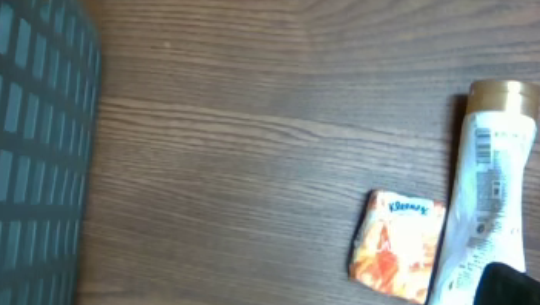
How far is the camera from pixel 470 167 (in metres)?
0.396

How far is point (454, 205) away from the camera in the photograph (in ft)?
1.328

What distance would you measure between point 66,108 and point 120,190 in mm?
105

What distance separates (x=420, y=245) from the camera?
0.396m

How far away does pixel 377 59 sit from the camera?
0.444m

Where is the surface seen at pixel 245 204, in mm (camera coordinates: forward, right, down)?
(429, -23, 43)

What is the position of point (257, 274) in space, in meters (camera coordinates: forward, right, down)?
(0.421, -0.012, 0.100)

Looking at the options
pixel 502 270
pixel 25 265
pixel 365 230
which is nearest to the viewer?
pixel 502 270

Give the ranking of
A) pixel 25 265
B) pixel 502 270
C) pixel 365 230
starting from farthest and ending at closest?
pixel 365 230
pixel 25 265
pixel 502 270

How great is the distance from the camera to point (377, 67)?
44.3cm

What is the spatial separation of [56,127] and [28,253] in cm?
8.7

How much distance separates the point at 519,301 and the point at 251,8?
1.328 feet

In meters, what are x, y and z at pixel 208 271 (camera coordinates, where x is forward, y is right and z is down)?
(0.422, -0.053, 0.099)

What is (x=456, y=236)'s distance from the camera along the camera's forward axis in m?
0.396

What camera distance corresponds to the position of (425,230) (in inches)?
15.62

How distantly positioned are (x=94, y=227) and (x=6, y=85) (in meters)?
0.207

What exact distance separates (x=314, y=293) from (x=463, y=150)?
0.528 ft

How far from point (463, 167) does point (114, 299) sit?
0.300 metres

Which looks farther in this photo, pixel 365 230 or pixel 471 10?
pixel 471 10

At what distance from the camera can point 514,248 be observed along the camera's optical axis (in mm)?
375

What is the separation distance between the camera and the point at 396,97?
1.440 ft

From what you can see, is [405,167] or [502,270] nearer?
[502,270]

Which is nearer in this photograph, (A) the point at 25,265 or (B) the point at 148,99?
(A) the point at 25,265
